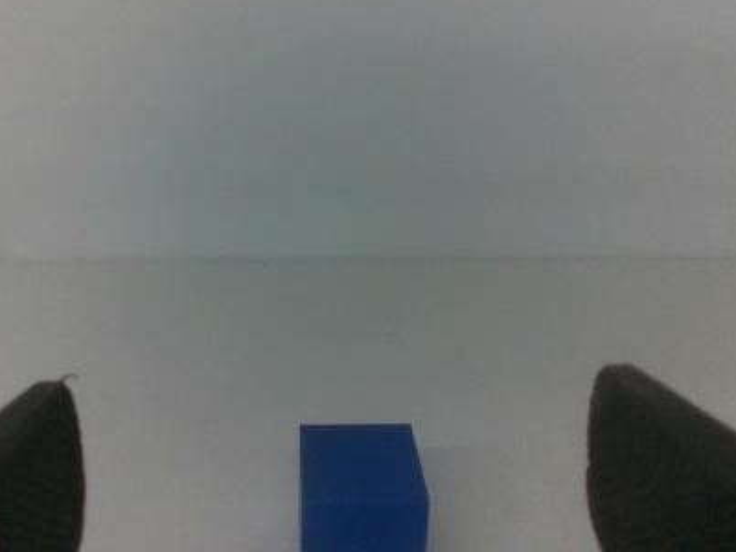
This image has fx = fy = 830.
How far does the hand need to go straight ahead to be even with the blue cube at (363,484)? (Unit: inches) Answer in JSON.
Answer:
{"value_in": 6.7}
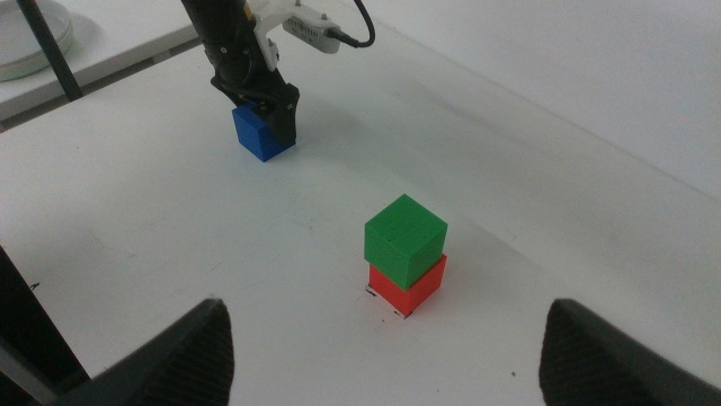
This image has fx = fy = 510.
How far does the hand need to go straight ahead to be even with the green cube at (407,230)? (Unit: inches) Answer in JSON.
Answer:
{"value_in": 11.2}
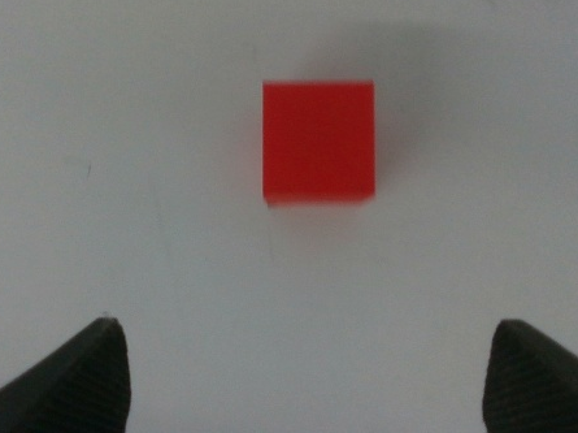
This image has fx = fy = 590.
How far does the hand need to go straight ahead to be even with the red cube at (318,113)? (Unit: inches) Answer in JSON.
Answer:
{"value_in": 6.0}
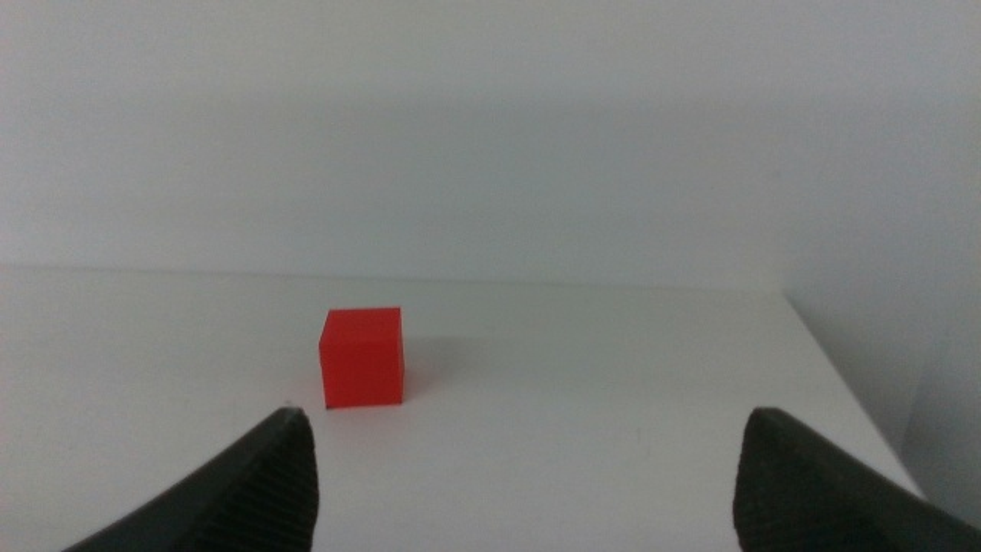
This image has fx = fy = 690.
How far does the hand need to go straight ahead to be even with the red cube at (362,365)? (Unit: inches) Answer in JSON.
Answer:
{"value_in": 12.0}
